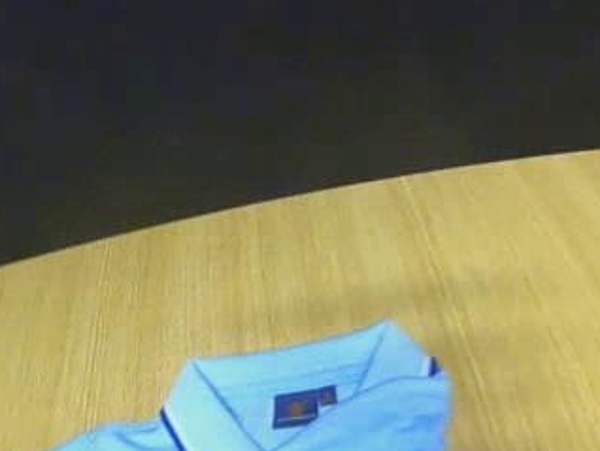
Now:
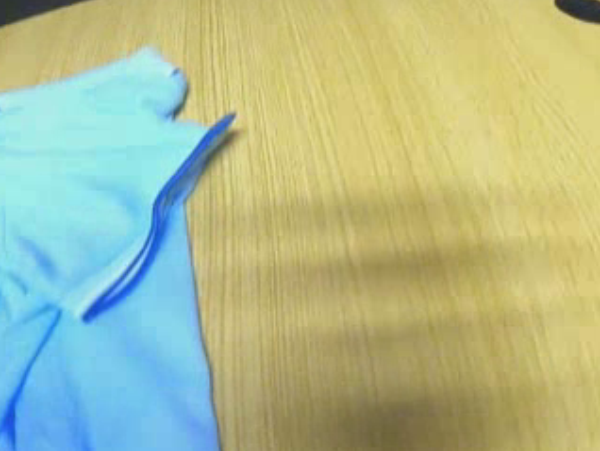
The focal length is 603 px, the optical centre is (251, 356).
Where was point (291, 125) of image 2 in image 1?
[574, 431]
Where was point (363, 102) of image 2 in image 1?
out of view
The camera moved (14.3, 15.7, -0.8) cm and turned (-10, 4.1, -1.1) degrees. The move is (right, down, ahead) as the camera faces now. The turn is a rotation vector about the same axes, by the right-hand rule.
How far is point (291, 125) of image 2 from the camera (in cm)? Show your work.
In image 1: (574, 431)
Lens distortion: too large to triangulate
Estimated depth: about 34.5 cm
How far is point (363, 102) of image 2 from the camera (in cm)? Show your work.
In image 1: out of view, so can't triangulate
Estimated depth: about 34.4 cm
